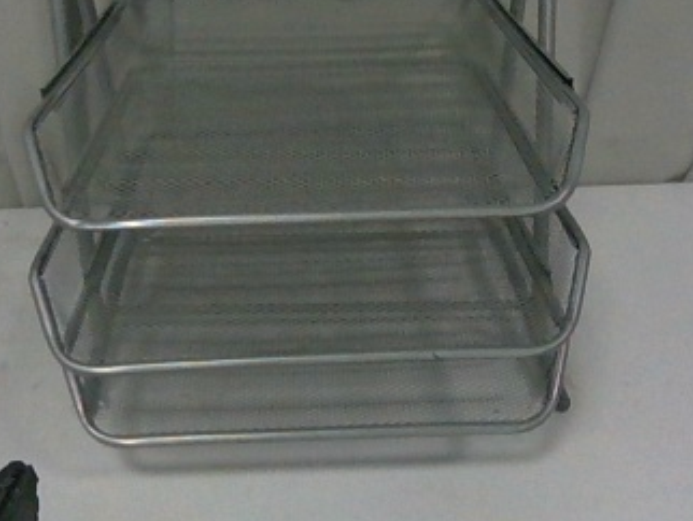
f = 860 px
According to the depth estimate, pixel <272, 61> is 691mm from the camera.
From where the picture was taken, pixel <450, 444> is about 500mm away.
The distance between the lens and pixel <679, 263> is 677mm.
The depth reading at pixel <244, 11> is 667mm.
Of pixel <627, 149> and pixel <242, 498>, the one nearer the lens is pixel <242, 498>.
